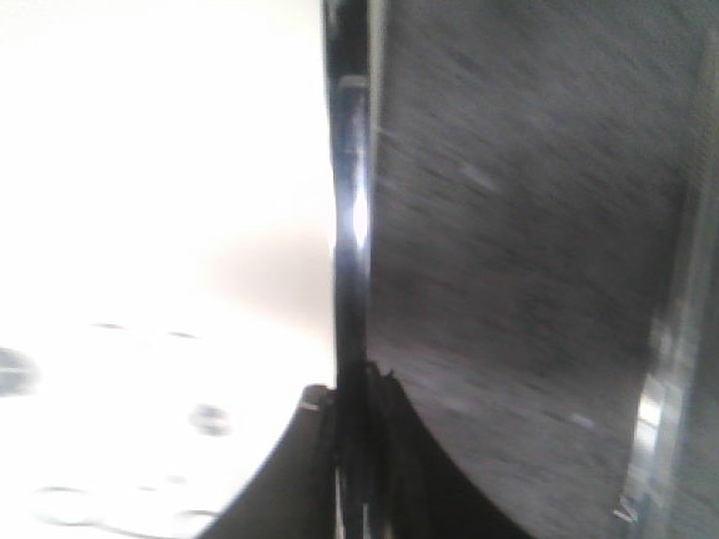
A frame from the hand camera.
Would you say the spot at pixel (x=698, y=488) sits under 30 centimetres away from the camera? yep
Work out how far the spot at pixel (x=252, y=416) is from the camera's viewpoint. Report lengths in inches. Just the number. 7.6
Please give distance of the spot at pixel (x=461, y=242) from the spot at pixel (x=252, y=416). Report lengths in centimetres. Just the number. 8.4
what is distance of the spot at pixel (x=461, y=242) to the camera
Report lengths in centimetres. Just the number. 18.3
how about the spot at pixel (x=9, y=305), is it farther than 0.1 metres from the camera yep
